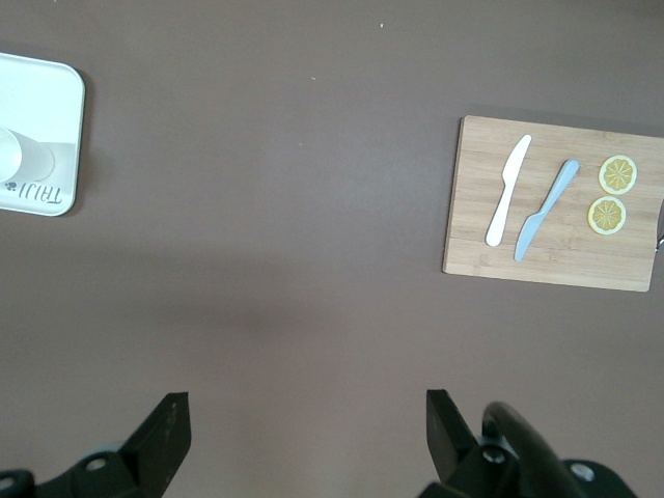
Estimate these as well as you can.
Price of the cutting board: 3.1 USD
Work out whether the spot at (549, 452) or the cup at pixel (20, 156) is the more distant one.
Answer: The cup at pixel (20, 156)
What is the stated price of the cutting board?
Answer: The stated price of the cutting board is 3.1 USD.
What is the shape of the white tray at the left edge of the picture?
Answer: Rectangular with rounded corners
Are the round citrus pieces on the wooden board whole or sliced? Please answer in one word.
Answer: Sliced
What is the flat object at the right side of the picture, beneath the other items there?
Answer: It is a light wooden cutting board.
